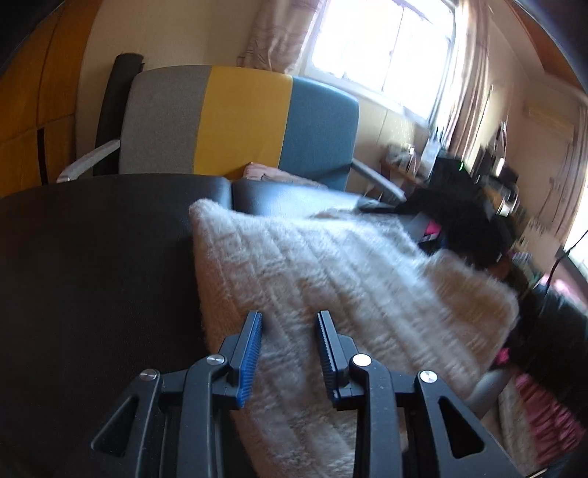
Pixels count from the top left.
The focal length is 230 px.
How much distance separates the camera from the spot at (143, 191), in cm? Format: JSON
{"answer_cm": 37.0}

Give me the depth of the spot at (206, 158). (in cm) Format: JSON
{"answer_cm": 91.5}

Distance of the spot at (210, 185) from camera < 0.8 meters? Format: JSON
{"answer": true}

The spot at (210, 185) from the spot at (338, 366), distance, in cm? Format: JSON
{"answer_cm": 44.6}

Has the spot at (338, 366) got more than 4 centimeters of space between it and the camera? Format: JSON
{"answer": true}

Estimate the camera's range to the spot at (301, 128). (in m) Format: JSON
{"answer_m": 0.957}

